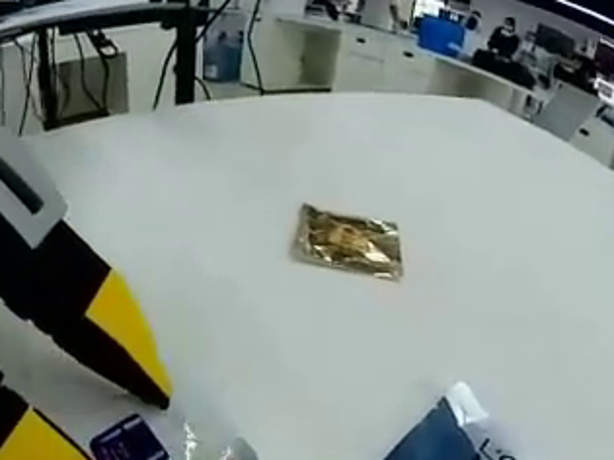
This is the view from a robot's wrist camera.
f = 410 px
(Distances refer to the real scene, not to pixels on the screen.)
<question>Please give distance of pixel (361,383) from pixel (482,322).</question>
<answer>88 millimeters</answer>
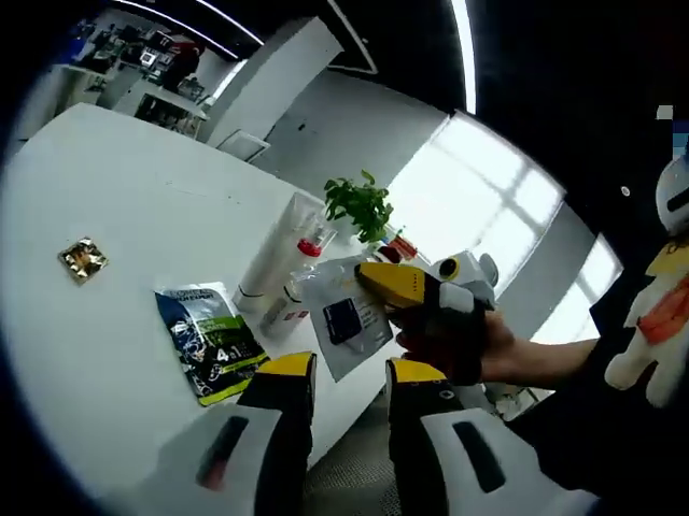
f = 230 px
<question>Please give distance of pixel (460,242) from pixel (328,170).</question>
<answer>1880 millimeters</answer>
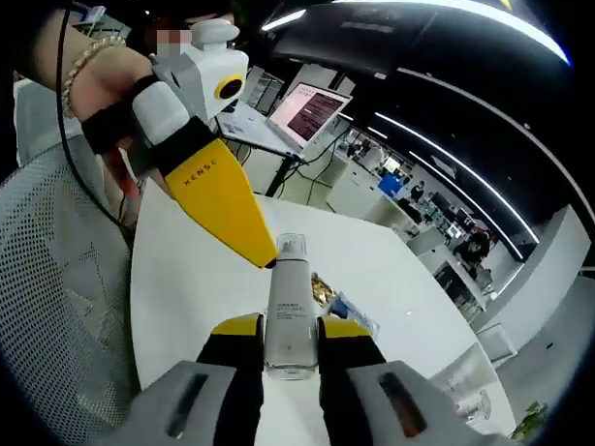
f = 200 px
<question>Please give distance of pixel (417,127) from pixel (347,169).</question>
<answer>3037 millimeters</answer>
